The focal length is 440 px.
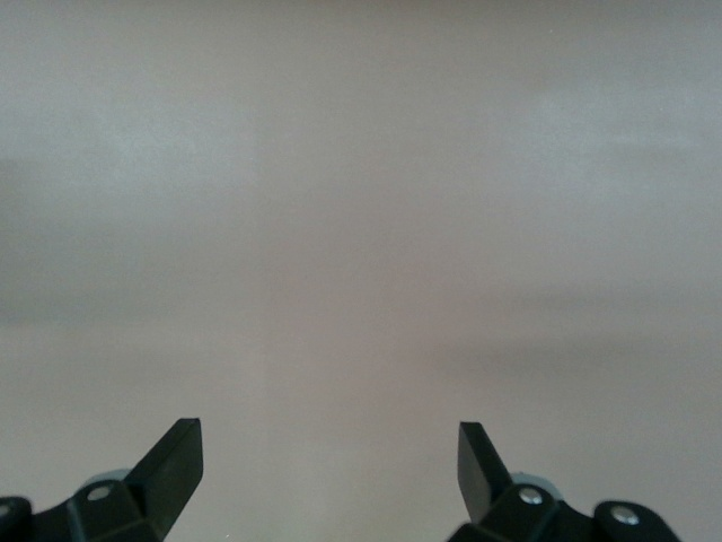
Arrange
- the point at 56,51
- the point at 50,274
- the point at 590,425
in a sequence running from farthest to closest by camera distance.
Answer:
the point at 590,425 → the point at 50,274 → the point at 56,51

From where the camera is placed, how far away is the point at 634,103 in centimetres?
53.4

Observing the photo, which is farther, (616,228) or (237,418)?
(237,418)

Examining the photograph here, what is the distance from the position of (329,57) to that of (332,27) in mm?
33

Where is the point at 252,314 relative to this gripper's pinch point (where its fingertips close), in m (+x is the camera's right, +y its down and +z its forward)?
(-0.136, -0.005, 0.410)

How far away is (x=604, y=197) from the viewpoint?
55.2 cm

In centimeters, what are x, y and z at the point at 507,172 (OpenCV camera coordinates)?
(18.0, -12.6, 54.7)

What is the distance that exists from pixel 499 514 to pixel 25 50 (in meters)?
0.688

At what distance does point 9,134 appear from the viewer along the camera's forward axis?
536 millimetres

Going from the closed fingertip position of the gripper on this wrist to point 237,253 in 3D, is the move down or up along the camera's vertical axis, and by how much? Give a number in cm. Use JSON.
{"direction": "up", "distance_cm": 8.5}

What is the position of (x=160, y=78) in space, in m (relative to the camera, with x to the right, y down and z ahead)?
(-0.247, -0.236, 0.527)

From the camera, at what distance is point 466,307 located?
57.5 centimetres

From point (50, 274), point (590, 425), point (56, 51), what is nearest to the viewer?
point (56, 51)

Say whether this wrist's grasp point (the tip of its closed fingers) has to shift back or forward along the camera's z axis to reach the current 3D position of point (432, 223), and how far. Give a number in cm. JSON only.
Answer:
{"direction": "forward", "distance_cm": 39.3}

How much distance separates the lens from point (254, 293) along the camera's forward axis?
22.43 inches

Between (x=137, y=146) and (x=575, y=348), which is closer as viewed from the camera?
(x=137, y=146)

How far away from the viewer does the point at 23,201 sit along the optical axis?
54.9cm

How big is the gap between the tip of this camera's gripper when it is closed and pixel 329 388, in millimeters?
440

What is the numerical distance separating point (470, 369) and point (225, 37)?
0.521 metres

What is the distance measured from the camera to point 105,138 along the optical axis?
1.763 ft

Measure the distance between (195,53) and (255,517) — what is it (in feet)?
2.055

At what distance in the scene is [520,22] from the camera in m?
0.518

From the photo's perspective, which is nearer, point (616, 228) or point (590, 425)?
point (616, 228)

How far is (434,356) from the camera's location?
585 mm

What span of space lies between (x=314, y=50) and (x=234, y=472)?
0.569m

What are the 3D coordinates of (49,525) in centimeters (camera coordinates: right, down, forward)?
(-7.3, 5.9, 10.1)

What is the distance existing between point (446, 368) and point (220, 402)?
12.22 inches
